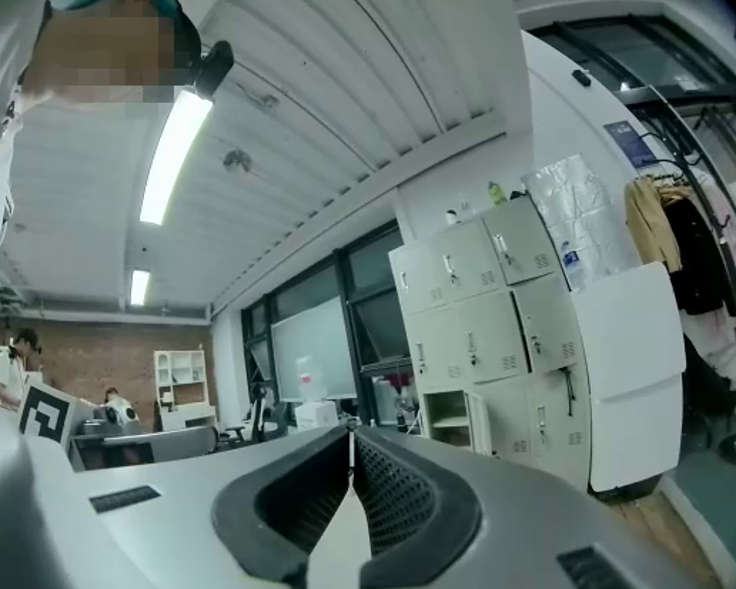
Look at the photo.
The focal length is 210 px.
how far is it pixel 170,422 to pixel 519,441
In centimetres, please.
Close to 457.5 cm.
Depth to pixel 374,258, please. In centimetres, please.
The camera is 254.4 cm from pixel 374,258.
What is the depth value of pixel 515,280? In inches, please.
Roughly 39.6 in.
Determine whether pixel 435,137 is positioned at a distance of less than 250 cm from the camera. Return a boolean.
true
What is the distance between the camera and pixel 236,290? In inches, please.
Roughly 134.4 in.
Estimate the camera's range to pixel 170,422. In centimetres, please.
239.0 cm or so.
